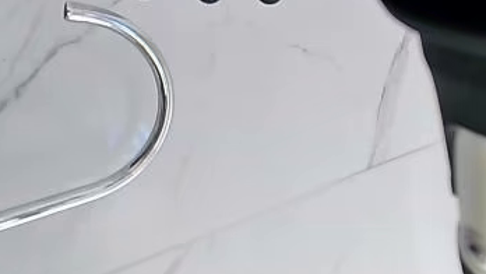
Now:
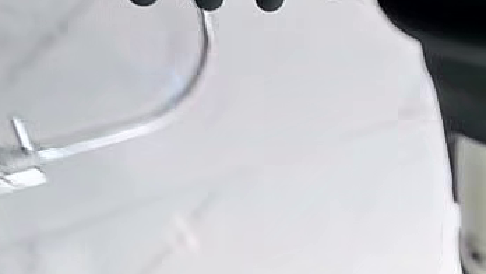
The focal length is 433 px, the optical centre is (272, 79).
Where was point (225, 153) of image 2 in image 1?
[193, 212]
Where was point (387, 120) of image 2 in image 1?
[357, 167]
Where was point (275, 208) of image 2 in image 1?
[249, 268]
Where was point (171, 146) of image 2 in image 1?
[135, 208]
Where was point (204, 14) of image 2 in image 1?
[167, 71]
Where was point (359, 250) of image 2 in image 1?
out of view
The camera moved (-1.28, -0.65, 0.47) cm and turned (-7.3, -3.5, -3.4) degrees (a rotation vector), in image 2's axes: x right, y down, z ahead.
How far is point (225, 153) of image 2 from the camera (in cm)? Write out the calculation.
In image 1: (193, 212)
Lens distortion: small
Without the rotation = (193, 212) rotated by (7.3, 3.5, 3.4) degrees = (216, 149)
Parallax in x = 216 - 225 = -9 px, too small to triangulate
Depth ~ 65.1 cm
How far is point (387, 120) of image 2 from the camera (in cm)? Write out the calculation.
In image 1: (357, 167)
Lens distortion: small
Without the rotation = (357, 167) rotated by (7.3, 3.5, 3.4) degrees = (379, 117)
Parallax in x = 379 - 387 = -8 px, too small to triangulate
Depth ~ 77.1 cm
